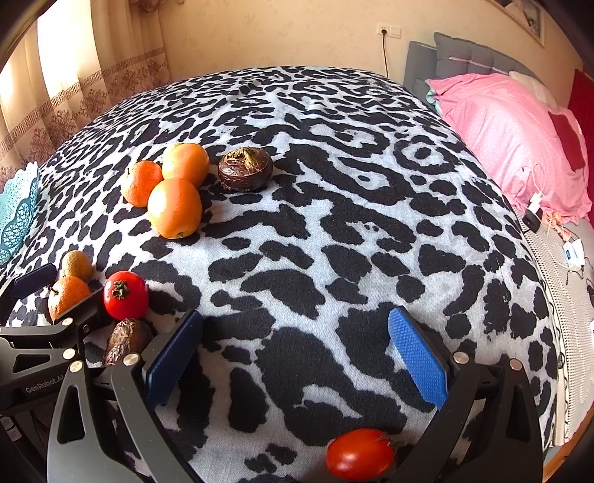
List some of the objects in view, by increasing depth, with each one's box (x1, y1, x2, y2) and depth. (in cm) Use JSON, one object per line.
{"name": "brown wrinkled fruit", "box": [103, 318, 153, 366], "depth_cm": 8.2}
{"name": "red tomato", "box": [104, 271, 148, 321], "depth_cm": 9.3}
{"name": "orange fruit", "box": [147, 178, 202, 239], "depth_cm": 12.1}
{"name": "orange fruit", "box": [122, 161, 163, 207], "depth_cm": 14.0}
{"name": "orange fruit", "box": [162, 143, 209, 188], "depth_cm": 14.4}
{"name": "brown wrinkled fruit", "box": [218, 147, 273, 191], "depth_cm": 14.8}

